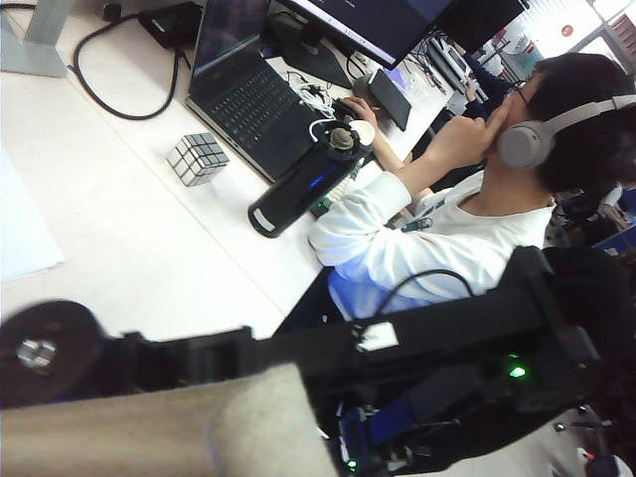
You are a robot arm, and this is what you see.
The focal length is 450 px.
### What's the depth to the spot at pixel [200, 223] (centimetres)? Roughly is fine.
Estimated at 70cm.

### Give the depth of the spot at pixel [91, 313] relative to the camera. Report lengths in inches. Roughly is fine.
I'd estimate 10in.

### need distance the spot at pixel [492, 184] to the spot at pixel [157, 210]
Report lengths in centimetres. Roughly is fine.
That's roughly 58cm.

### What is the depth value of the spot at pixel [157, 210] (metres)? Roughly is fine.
Maybe 0.65m.

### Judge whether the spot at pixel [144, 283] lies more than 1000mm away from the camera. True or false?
False.

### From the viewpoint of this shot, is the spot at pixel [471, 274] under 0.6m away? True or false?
False.

